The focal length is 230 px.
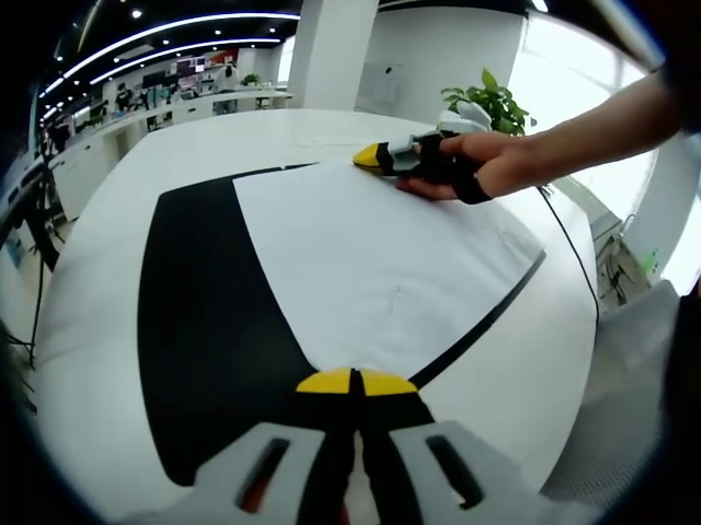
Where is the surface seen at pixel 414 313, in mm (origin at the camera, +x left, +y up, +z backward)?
(-43, -36, -157)

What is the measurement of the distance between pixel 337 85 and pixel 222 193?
2890 mm

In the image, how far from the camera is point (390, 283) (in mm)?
174

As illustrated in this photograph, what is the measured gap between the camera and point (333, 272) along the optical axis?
0.174 m

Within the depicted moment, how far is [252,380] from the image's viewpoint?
109mm

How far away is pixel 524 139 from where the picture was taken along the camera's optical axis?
0.506 feet

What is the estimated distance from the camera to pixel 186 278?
146 millimetres

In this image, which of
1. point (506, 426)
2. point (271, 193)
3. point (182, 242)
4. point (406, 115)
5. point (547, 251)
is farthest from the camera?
point (406, 115)

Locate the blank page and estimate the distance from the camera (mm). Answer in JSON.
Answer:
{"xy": [372, 252], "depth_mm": 197}

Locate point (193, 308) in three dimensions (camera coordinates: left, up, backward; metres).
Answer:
(0.111, -0.032, -0.130)

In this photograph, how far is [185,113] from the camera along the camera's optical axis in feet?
4.231

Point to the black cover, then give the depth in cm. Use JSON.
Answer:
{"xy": [209, 329], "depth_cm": 12.3}

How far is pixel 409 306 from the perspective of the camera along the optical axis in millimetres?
160

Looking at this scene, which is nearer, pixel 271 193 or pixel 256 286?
pixel 256 286

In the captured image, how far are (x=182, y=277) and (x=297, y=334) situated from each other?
106mm

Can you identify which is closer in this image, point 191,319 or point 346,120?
point 191,319

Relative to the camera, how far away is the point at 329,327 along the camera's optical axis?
14.1cm

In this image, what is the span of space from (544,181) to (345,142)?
41.1 centimetres

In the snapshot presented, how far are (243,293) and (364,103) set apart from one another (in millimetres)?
3775
